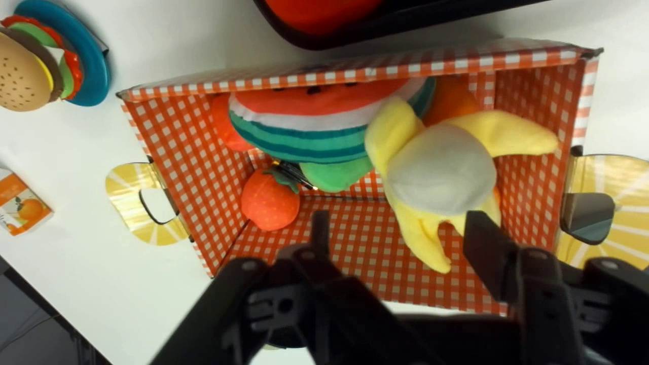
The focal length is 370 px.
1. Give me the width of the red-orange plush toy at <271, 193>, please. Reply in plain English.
I'd put it at 5.4 centimeters.
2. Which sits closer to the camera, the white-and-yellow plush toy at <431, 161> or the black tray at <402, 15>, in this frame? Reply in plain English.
That would be the white-and-yellow plush toy.
